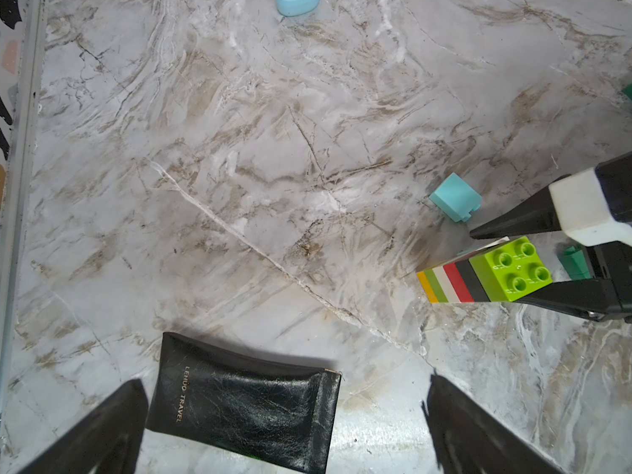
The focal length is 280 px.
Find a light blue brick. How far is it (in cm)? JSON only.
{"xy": [456, 198], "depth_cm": 30.7}
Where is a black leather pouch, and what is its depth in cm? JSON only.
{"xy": [245, 411], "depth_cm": 26.7}
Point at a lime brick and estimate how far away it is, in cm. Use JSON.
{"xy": [512, 275], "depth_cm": 18.5}
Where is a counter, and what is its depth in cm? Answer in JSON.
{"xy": [236, 187], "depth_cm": 33.6}
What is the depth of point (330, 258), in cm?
31.4
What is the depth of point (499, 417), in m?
0.274
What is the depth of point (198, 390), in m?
0.270
